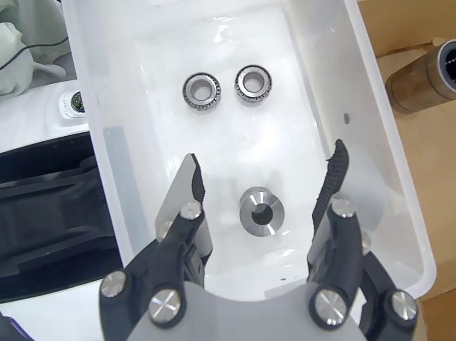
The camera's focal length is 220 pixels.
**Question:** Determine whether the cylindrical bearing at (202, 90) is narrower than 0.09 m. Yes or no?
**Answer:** yes

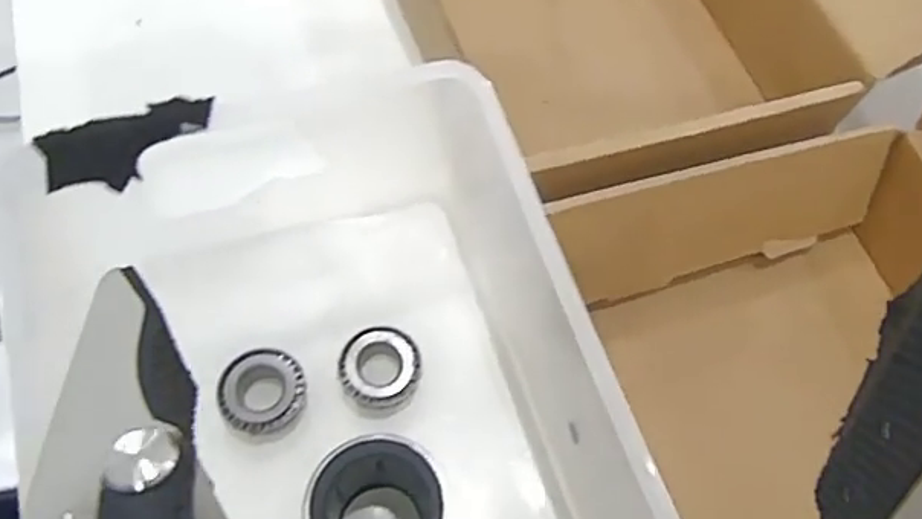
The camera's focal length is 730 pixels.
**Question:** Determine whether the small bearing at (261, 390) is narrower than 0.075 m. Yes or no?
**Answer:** yes

